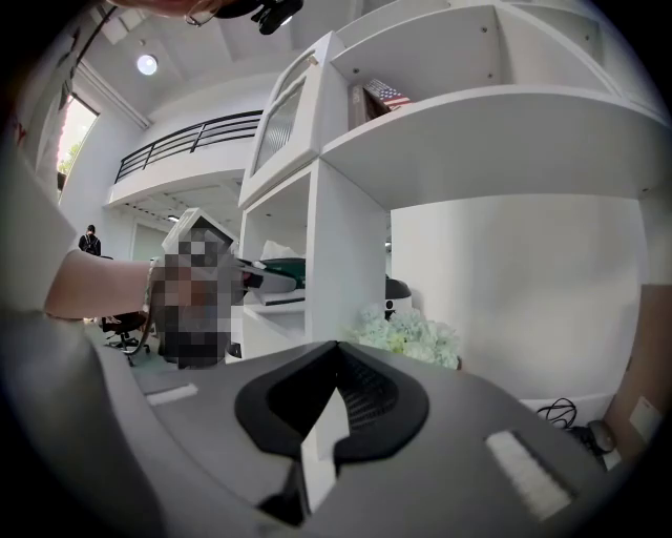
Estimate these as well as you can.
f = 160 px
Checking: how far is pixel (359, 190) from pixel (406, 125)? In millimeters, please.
about 146 mm

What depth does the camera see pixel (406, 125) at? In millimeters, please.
about 130 mm

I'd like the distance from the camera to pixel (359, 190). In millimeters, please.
about 271 mm

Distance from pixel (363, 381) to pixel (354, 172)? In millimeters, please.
about 259 mm

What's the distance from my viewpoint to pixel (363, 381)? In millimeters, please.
about 75 mm

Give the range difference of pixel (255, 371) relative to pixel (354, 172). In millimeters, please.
about -166 mm

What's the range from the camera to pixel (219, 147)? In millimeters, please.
about 1656 mm

